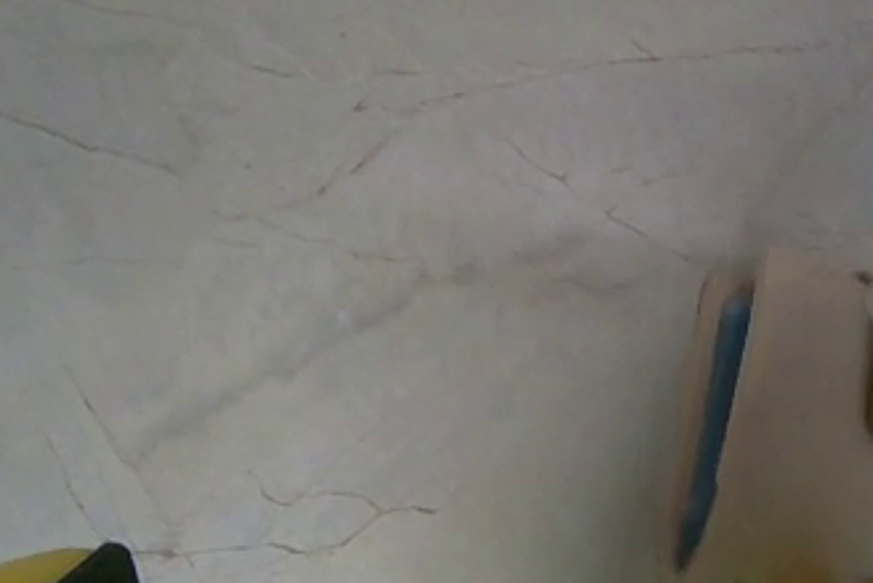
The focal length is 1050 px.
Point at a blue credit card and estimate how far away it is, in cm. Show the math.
Pixel: (709, 413)
Opposite edges: (690, 559), (740, 289)
Size in the image = √((740 − 690)² + (559 − 289)²) = 275 px
Actual size ≈ 6.5 cm
Depth = focal length × actual size ÷ size in the image = 1050 × 6.5 ÷ 275 = 24.8 cm
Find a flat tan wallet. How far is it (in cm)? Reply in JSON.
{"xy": [810, 435], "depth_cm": 26.1}
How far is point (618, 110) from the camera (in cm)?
24.2
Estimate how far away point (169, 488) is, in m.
0.183
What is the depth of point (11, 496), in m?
0.170
